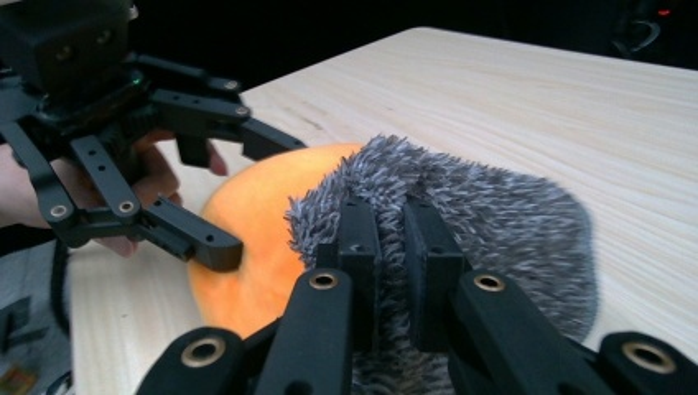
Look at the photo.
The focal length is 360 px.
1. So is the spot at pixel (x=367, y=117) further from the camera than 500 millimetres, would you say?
No.
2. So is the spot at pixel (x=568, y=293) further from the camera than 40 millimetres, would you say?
Yes.
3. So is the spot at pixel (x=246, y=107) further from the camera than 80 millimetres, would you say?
Yes.
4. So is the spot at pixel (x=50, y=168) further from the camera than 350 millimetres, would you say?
No.
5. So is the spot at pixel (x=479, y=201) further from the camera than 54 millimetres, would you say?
Yes.
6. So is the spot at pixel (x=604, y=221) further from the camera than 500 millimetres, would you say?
No.
